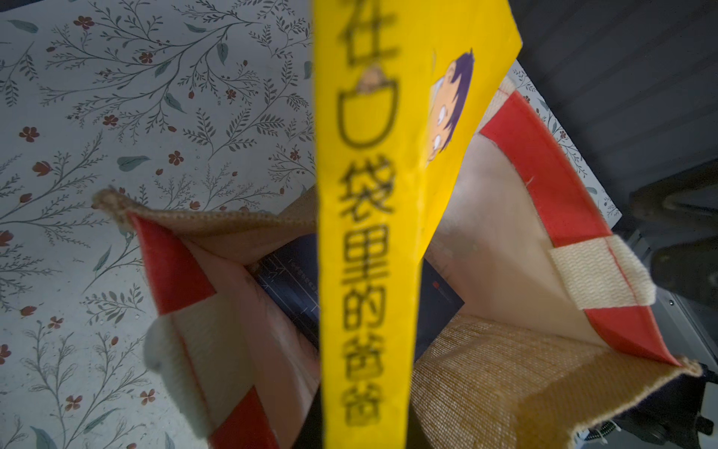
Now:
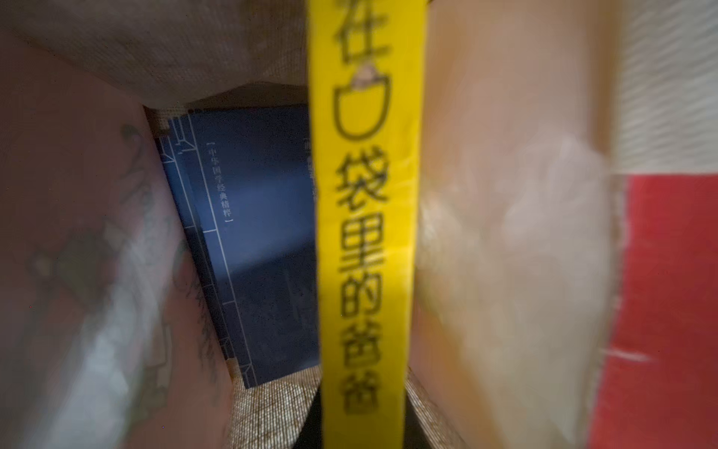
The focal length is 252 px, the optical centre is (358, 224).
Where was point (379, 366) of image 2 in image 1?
moved
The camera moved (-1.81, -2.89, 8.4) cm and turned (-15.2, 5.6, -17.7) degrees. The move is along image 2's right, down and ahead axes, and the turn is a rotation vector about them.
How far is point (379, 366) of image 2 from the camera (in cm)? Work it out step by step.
Match in image 1: it moved, so can't triangulate
Depth ≈ 4.8 cm
